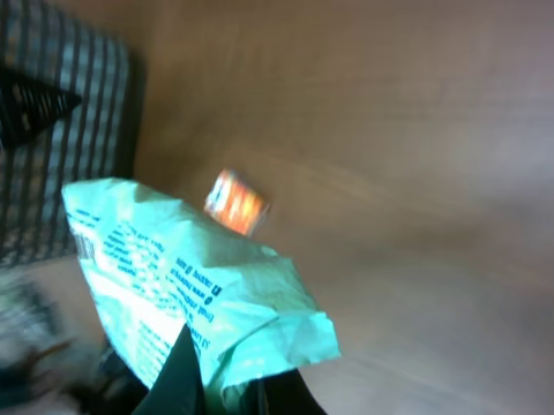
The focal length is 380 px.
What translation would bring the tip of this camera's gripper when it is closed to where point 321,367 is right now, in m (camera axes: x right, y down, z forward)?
(0.059, 0.149, 0.341)

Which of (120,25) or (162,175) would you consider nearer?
(162,175)

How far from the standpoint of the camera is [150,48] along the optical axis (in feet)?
1.943

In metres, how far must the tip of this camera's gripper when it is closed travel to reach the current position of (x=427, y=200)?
0.324

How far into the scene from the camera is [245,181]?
492 mm

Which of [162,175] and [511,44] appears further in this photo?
[162,175]

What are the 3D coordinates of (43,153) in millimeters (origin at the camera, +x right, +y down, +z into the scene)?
(-310, -71, 467)

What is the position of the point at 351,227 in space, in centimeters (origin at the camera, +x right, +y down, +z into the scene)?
(8.0, 2.2, 41.7)

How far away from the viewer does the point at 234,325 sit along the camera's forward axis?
72mm

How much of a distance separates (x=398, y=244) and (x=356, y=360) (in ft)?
0.443

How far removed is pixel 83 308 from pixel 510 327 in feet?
2.284

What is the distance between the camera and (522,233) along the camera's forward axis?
13.30 inches

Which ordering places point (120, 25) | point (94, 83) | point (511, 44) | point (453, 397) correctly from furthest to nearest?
point (120, 25), point (94, 83), point (453, 397), point (511, 44)

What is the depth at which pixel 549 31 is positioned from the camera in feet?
1.074

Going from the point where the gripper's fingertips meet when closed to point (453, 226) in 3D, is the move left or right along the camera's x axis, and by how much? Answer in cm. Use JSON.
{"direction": "right", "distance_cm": 17.2}

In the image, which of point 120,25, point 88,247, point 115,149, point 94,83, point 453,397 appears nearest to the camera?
point 88,247

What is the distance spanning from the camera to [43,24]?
426mm

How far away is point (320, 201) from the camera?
1.432 ft

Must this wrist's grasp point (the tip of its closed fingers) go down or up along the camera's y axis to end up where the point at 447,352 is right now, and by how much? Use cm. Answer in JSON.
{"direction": "down", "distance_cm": 10.2}

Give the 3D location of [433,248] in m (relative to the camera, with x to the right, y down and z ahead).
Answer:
(0.149, 0.039, 0.374)

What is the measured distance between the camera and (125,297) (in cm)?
10.6

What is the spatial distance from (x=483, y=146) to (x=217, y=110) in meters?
0.325

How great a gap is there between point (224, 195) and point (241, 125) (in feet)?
0.321

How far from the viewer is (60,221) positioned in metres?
0.524

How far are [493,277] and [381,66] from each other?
0.230m

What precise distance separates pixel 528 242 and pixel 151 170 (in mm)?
496

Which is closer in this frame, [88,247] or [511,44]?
[88,247]
